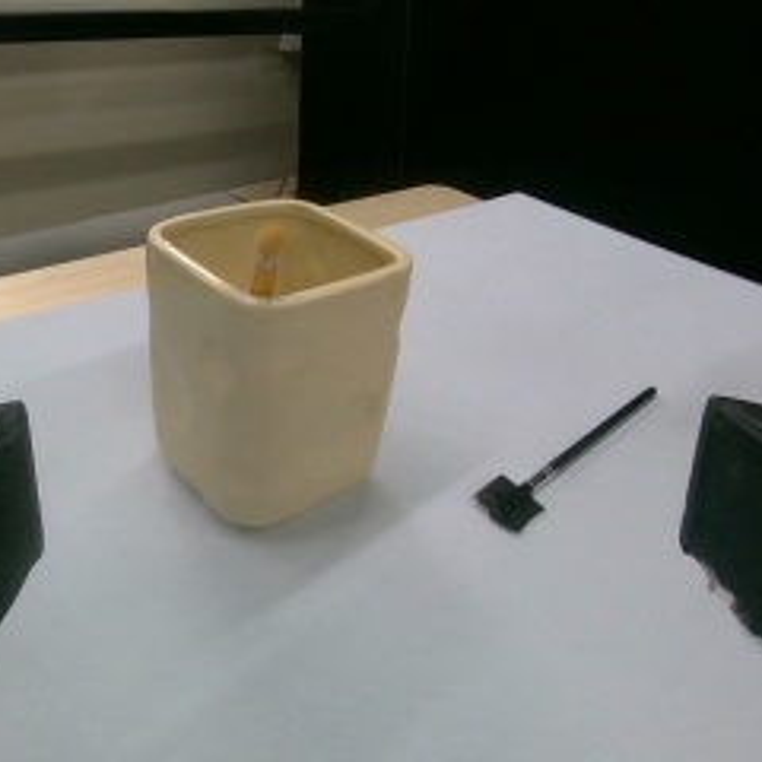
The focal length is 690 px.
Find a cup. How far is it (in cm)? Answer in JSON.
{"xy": [271, 363], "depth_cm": 23.2}
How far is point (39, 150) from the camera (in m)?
1.462
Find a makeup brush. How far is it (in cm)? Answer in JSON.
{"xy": [271, 233], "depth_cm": 20.1}
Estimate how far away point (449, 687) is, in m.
0.234
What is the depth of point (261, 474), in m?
0.261
